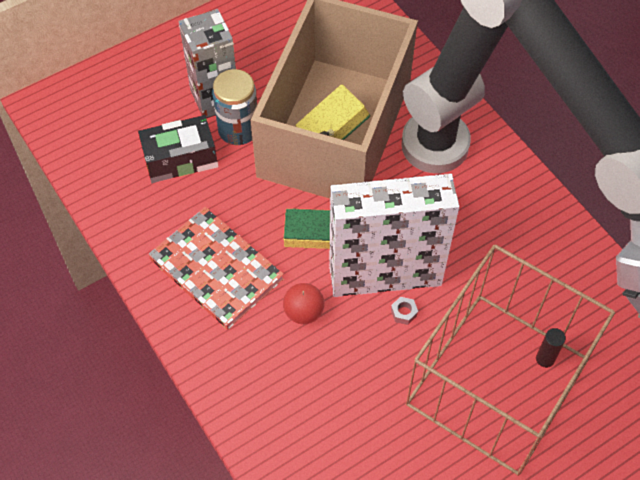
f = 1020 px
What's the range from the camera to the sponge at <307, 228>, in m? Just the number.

1.74

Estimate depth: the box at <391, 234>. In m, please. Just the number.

1.55

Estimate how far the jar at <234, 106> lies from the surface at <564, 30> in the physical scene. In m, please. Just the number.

0.61

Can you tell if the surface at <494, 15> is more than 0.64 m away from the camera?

yes

